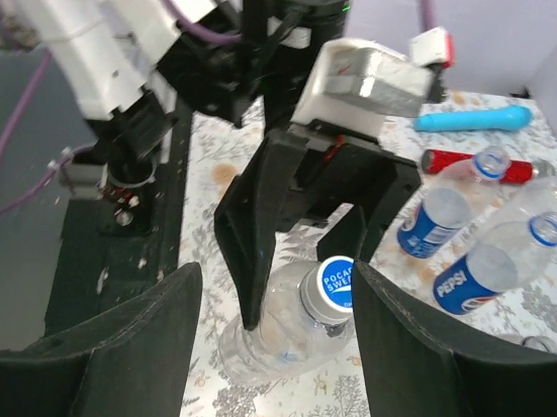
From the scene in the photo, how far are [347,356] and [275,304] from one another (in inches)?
11.84

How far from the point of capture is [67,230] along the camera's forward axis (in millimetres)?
512

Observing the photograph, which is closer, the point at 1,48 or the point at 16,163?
the point at 16,163

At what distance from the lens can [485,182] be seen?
388 millimetres

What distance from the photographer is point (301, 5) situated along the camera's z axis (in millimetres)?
236

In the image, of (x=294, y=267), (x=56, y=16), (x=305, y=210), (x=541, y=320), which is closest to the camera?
(x=294, y=267)

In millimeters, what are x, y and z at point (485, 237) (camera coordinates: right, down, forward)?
(211, 30, 401)

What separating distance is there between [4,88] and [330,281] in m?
0.667

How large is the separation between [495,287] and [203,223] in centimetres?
36.3

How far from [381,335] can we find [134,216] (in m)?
0.481

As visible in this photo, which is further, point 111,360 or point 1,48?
point 1,48

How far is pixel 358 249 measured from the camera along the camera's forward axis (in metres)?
0.261

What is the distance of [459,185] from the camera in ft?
1.328

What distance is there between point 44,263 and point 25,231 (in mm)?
54

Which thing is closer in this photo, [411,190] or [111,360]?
[111,360]

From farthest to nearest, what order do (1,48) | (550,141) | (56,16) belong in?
(550,141) → (1,48) → (56,16)

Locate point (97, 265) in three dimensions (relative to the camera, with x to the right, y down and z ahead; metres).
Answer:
(-0.227, 0.071, 0.494)

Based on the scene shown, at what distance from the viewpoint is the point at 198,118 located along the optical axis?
655 mm

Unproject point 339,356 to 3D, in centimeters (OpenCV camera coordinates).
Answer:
(7.4, 18.2, 48.0)

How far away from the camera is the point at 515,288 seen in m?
0.388

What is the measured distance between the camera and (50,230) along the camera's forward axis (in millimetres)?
509

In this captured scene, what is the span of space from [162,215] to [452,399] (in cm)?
52.2

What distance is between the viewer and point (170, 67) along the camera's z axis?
1.049 feet
